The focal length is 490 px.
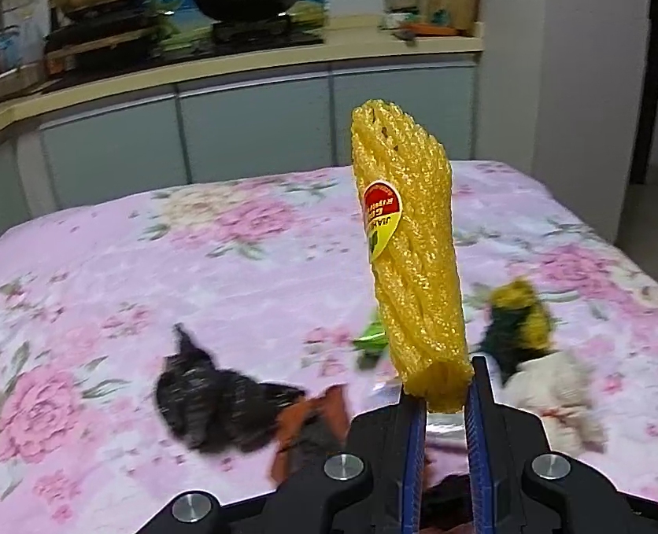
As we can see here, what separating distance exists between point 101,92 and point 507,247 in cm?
98.5

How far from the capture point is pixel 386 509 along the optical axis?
7.3 cm

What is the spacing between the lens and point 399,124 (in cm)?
12.2

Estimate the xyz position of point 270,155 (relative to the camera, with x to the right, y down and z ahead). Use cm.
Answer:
(-14.6, -26.3, 113.8)

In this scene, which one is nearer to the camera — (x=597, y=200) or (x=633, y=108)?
(x=633, y=108)

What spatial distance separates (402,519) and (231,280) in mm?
329

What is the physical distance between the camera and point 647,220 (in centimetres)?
176.9

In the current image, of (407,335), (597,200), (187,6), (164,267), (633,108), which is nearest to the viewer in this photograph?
(407,335)

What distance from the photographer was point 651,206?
1888mm

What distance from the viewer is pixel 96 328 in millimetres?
345

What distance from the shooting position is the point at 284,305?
35.4 centimetres

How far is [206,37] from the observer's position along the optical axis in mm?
1353

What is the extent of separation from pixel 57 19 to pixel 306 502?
1.693m

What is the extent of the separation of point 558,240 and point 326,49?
834mm

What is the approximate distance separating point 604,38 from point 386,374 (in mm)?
980

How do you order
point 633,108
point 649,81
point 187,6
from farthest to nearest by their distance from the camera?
point 649,81, point 187,6, point 633,108

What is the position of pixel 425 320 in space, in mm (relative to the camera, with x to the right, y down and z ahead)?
(19, 11, 96)

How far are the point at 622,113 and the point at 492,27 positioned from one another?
1.256 feet

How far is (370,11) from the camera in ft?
4.934

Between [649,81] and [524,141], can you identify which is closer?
[524,141]

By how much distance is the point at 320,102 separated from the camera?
109.9cm

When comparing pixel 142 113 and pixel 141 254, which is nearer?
pixel 141 254

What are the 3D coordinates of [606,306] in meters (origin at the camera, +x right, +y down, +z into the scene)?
(0.194, 0.029, 0.302)
